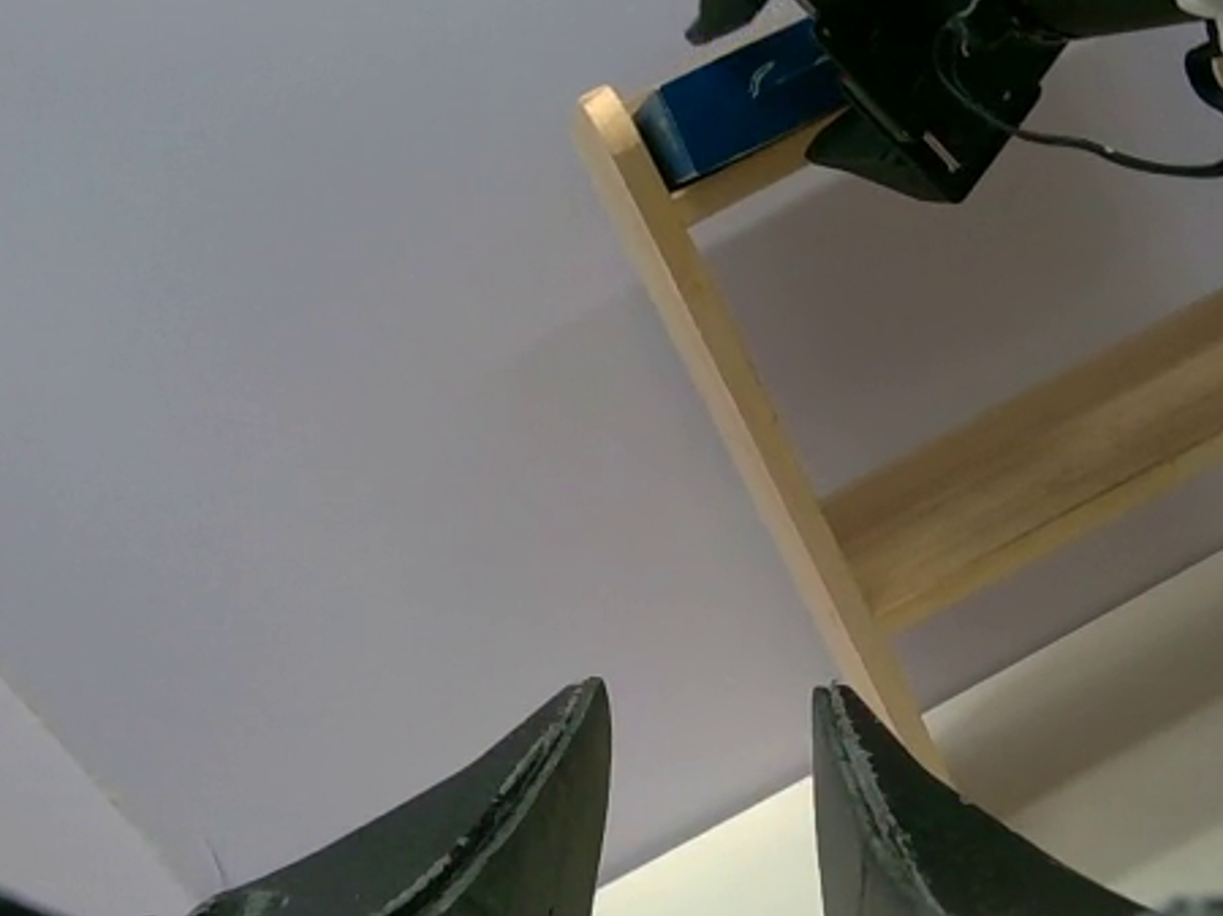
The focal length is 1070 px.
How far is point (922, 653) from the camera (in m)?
0.813
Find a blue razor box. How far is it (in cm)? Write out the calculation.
Pixel: (770, 88)
Endpoints: (717, 60), (760, 145)
Apparent size = sqrt((760 - 717)^2 + (145 - 60)^2) = 95 px
True size ≈ 3.6 cm
Distance from the camera = focal length * true size / apparent size = 1070 * 3.6 / 95 = 40.5 cm
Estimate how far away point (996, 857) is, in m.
0.086
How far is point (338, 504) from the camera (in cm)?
70.1
